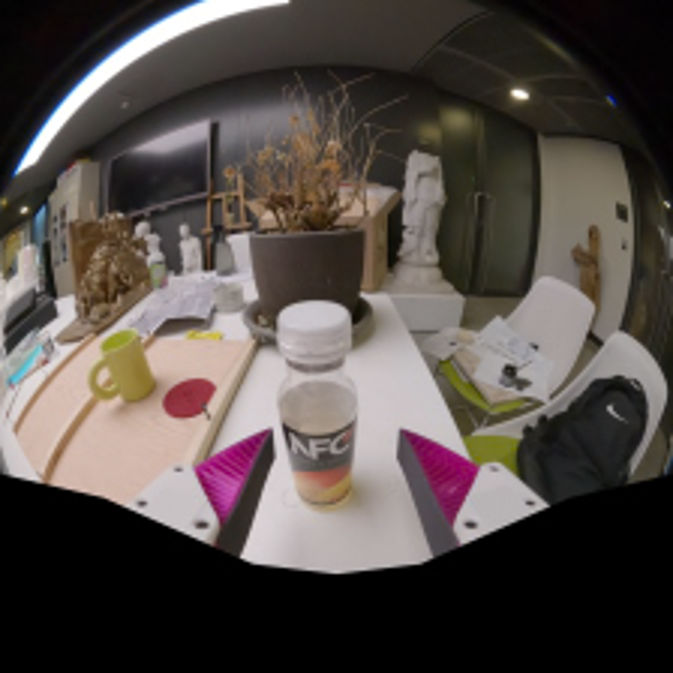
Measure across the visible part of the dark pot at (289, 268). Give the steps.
Physical size ~ 19.8 cm
Opposite edges: (255, 278), (363, 271)
Size in pixels = sqrt((363 - 255)**2 + (278 - 271)**2) = 108 px
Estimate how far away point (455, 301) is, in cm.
203.0
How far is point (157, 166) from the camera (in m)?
1.769
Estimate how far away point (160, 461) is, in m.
0.231
